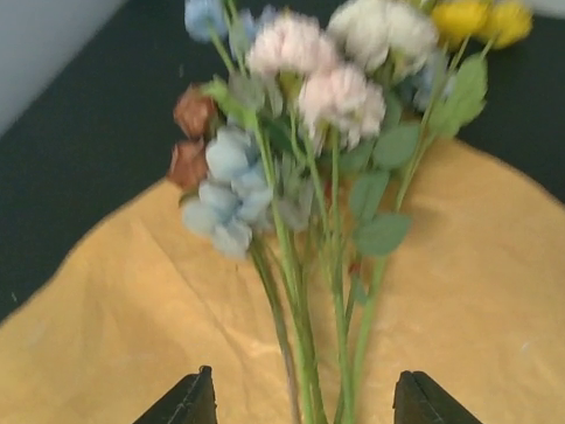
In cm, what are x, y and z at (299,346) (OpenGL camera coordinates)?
(1.2, -9.5, -31.7)

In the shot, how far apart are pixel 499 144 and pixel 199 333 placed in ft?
0.962

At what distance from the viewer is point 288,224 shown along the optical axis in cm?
34.4

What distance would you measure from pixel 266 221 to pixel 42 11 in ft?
1.646

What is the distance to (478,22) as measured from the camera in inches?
15.83

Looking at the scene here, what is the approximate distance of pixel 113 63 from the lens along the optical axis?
59.6 centimetres

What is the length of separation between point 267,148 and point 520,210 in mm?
204

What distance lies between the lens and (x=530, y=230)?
0.331m

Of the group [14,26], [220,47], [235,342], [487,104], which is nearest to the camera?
[235,342]

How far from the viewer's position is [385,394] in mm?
303

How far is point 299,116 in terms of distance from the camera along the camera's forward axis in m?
0.370

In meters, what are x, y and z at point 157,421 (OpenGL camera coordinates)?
(-0.019, -0.032, -0.069)

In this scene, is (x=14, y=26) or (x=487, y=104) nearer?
(x=487, y=104)

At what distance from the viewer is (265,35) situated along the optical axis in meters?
0.349

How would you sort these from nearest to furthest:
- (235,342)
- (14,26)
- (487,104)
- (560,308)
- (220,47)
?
(560,308)
(235,342)
(487,104)
(220,47)
(14,26)

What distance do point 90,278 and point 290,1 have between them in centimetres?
38.9

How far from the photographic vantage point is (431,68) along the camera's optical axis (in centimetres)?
39.4

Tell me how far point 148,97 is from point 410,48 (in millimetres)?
306

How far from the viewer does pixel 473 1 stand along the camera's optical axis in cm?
40.9

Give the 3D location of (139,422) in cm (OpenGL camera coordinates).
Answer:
(-2.2, -3.3, -6.9)

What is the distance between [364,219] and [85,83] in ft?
1.425

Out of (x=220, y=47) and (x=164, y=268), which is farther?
(x=220, y=47)

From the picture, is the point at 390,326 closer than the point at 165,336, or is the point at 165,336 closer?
the point at 390,326
